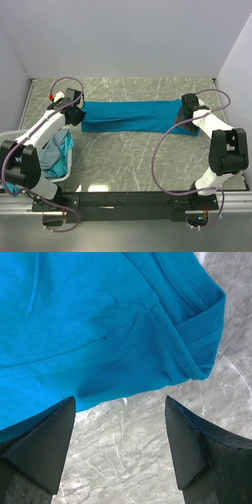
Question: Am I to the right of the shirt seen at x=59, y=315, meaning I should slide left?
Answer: Yes

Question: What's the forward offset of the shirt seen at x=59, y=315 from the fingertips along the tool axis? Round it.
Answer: 0.05 m

